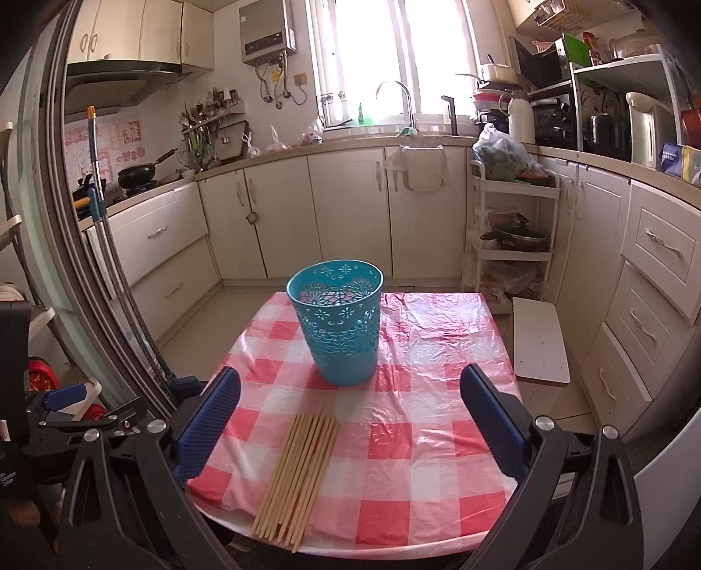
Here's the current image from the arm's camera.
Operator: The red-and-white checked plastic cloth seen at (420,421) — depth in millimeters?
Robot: 325 millimeters
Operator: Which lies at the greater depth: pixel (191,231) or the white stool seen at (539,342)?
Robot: pixel (191,231)
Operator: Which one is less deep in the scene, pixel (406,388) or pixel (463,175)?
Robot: pixel (406,388)
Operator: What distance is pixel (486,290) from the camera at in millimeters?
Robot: 1089 millimeters
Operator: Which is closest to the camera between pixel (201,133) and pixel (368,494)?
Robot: pixel (368,494)
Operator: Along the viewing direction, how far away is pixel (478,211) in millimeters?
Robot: 977 millimeters
